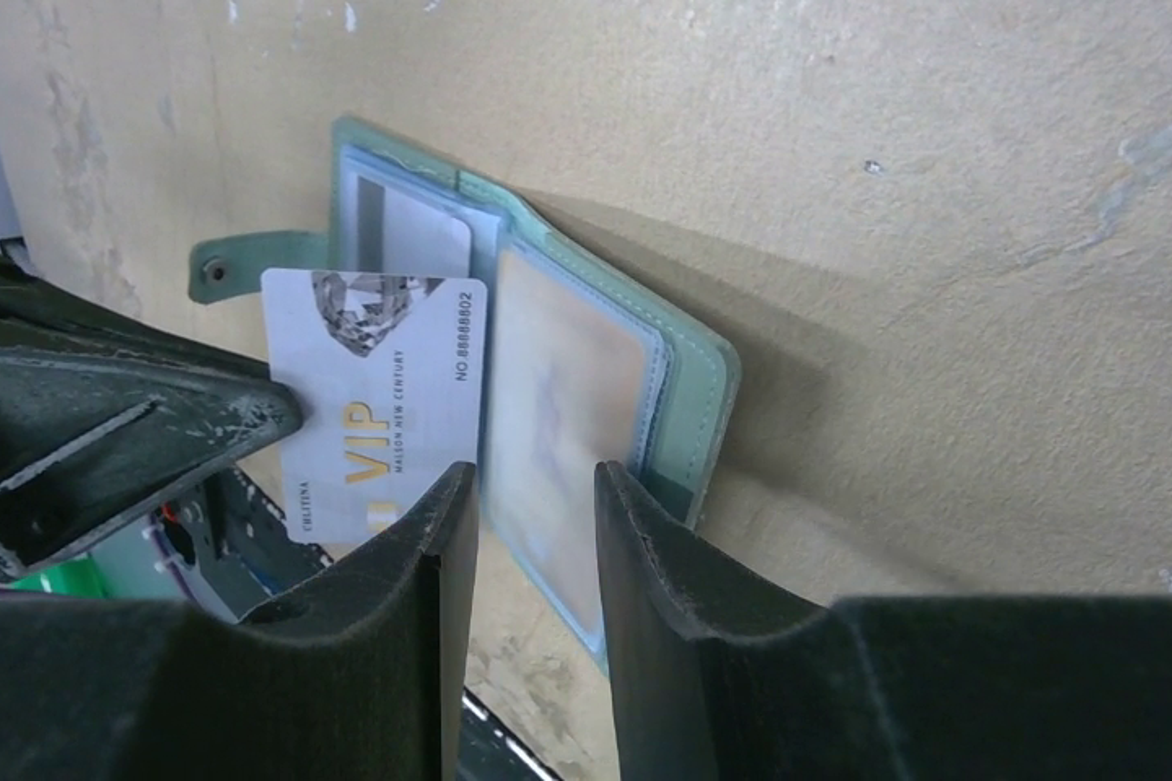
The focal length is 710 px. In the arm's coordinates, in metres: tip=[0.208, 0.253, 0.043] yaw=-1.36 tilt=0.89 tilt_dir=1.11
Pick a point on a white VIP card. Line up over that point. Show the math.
White VIP card: pixel (378, 334)
Going straight down, the gripper lands at: (594, 445)
Offset right in the picture ≈ -0.056 m
Offset up in the picture ≈ 0.018 m
Picture right, in the arm's axes = (cos(yaw), sin(yaw)) = (cos(-1.36), sin(-1.36)) = (0.209, -0.978)
Picture up, in the arm's axes = (-sin(yaw), cos(yaw)) = (0.978, 0.209)
Move = offset right × picture right + offset up × picture up = -0.056 × (0.209, -0.978) + 0.018 × (0.978, 0.209) = (0.006, 0.059) m
New position = tip + move = (0.208, 0.253) + (0.006, 0.059) = (0.214, 0.312) m
Length of the move = √(0.006² + 0.059²) = 0.059 m
Lined up before moving (within 0.02 m)? 0.059 ≥ 0.02, so no
